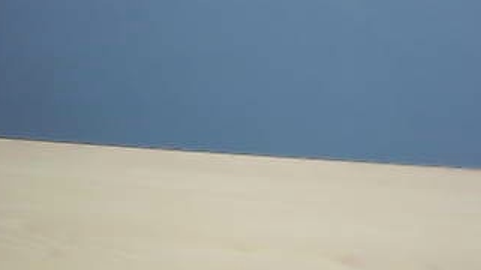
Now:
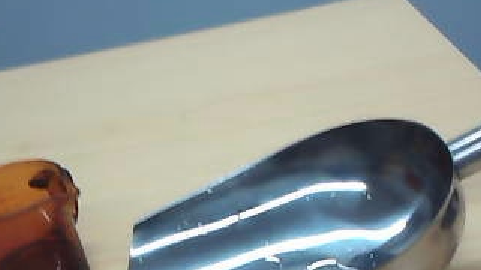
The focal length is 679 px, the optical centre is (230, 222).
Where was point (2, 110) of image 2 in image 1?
[325, 208]
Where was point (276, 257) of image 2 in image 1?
out of view
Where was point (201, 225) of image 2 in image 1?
out of view
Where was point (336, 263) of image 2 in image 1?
out of view
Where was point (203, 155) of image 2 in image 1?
out of view
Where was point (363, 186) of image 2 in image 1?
out of view
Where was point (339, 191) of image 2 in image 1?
out of view
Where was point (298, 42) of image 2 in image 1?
out of view
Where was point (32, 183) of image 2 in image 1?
out of view
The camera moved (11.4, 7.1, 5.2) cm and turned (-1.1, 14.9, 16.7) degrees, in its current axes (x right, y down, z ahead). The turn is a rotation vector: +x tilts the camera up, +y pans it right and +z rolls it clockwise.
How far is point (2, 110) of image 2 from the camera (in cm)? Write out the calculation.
Match in image 1: (325, 208)
Lens distortion: small
Without the rotation = (325, 208) rotated by (1.1, -14.9, -16.7) degrees = (140, 194)
Disparity in x = 140 - 2 = 138 px
Pixels from centre = 140 - 230 = -90 px
Depth = (focal length * move right - pixels from centre * move ahead) / disparity = (679 * 11.4 - (-90) * 5.2) / 138 = (7740.6 - (-468)) / 138 = 8208.6 / 138 = 59.5 cm
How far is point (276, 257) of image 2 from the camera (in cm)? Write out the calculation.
Match in image 1: out of view, so can't triangulate
Estimated depth: about 33.8 cm
